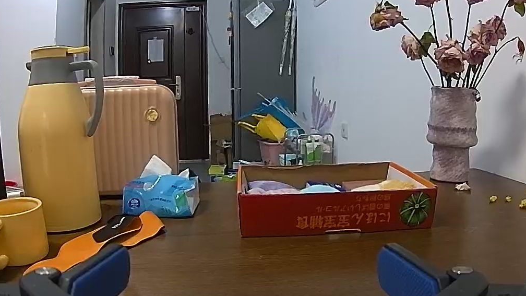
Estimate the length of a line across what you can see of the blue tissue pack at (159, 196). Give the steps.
Actual size ≈ 14.0 cm
Opposite edges: (122, 196), (198, 196)
Apparent size = 198 - 122 = 76 px
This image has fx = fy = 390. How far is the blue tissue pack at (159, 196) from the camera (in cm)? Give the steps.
Distance = focal length × actual size / apparent size = 390 × 14.0 / 76 = 71.8 cm
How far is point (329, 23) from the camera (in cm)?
246.2
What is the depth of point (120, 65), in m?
4.812
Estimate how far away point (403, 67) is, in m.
1.538
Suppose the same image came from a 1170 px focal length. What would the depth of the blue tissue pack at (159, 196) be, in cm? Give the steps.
Distance = focal length × actual size / apparent size = 1170 × 14.0 / 76 = 215.5 cm
